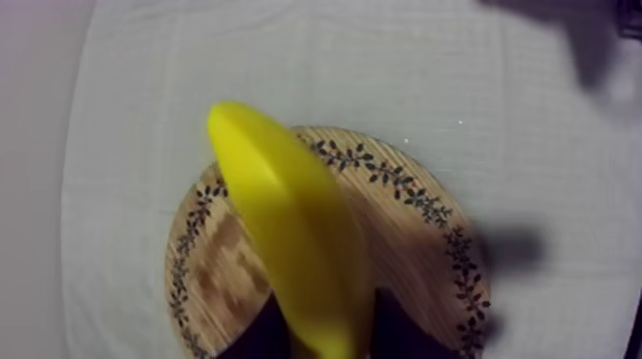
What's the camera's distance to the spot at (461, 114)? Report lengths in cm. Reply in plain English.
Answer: The depth of the spot at (461, 114) is 28.6 cm.
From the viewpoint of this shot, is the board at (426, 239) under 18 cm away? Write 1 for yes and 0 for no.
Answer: 0
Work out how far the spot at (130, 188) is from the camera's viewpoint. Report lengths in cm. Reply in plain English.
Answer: The spot at (130, 188) appears at a camera distance of 41.7 cm.
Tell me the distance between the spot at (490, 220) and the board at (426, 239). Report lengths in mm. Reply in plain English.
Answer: The spot at (490, 220) and the board at (426, 239) are 57 mm apart.
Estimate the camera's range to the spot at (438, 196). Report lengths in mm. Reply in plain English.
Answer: From where the picture was taken, the spot at (438, 196) is about 281 mm away.
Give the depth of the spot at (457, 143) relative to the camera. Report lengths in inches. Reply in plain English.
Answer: Relative to the camera, the spot at (457, 143) sits at a depth of 11.3 in.
